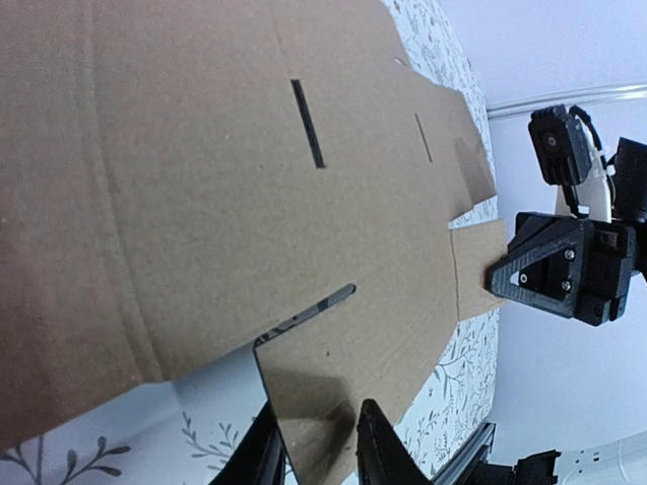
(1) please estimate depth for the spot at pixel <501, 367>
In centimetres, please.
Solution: Roughly 63.4 centimetres.
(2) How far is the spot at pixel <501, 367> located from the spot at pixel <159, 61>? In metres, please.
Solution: approx 0.765 metres
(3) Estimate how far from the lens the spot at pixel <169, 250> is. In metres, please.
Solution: Maybe 0.074 metres.
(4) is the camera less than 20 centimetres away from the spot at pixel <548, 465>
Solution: no
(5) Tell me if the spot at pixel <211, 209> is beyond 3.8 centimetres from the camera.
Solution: yes
